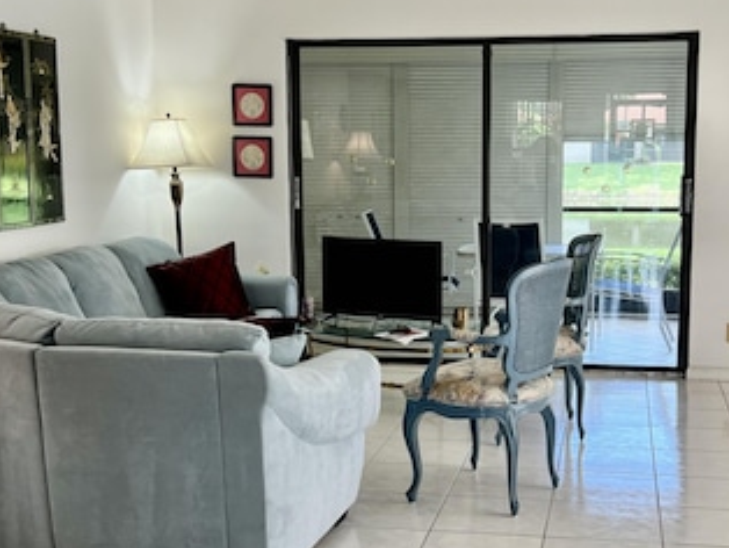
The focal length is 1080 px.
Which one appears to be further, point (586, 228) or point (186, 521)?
point (586, 228)

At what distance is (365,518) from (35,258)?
2.10 m

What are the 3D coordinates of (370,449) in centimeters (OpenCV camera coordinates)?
(3, 81, 502)

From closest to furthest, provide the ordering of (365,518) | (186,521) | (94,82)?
(186,521)
(365,518)
(94,82)

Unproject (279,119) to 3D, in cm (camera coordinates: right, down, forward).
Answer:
(-52, -96, 682)

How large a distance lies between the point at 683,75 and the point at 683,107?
0.19m

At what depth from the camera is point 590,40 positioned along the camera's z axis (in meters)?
6.34

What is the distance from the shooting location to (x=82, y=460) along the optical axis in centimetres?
334

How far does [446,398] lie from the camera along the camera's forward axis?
4.15 meters

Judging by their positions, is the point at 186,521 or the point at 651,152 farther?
the point at 651,152

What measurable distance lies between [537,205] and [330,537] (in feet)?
10.9

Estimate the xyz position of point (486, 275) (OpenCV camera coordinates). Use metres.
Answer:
(0.77, 0.01, 6.76)

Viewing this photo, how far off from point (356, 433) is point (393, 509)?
1.61ft

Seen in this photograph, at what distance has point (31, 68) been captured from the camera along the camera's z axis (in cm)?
539

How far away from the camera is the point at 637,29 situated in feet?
20.4

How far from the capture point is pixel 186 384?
3.18 meters

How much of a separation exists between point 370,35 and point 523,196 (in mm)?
1350

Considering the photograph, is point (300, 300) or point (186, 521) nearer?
point (186, 521)

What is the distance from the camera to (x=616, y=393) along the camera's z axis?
5993mm

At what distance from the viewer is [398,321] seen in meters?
4.84

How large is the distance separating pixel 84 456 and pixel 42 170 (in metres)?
2.55

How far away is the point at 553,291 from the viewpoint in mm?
4233

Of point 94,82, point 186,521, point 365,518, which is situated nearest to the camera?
point 186,521
